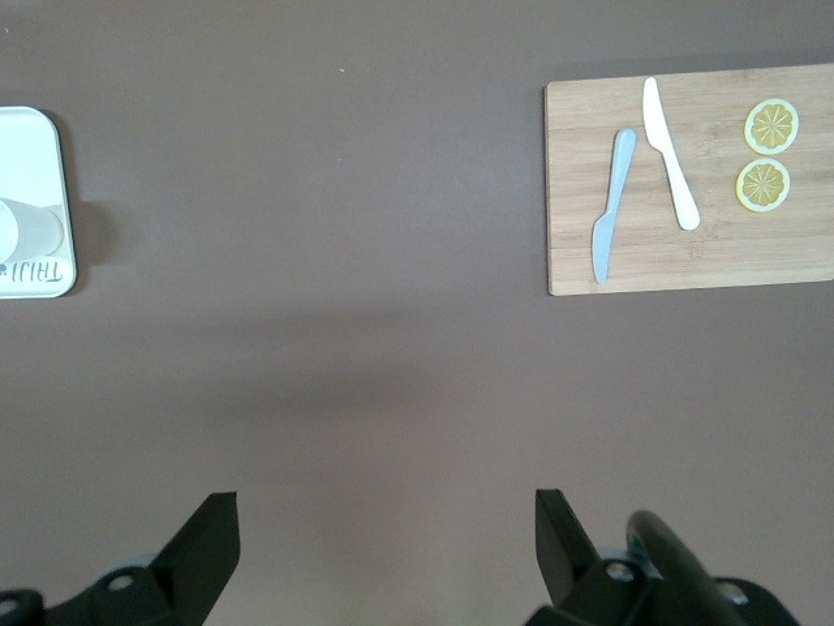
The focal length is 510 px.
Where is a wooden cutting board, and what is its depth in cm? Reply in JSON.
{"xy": [739, 247], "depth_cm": 58.6}
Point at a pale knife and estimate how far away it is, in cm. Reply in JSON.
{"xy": [658, 137], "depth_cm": 56.8}
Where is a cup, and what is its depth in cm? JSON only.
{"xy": [30, 228], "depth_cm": 54.8}
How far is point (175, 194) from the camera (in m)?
0.594
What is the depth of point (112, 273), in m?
0.609
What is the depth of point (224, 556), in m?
0.138
